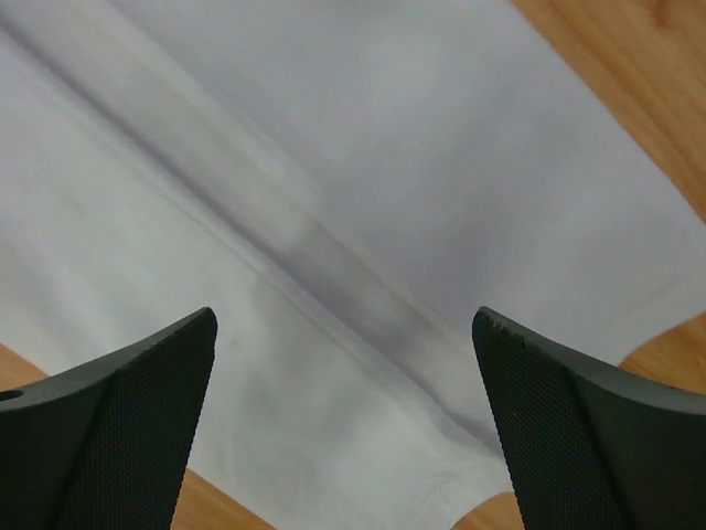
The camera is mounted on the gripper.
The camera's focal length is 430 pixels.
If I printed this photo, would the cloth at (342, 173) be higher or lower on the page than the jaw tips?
higher
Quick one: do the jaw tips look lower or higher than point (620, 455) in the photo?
higher
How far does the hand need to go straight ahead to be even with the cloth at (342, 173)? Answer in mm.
61
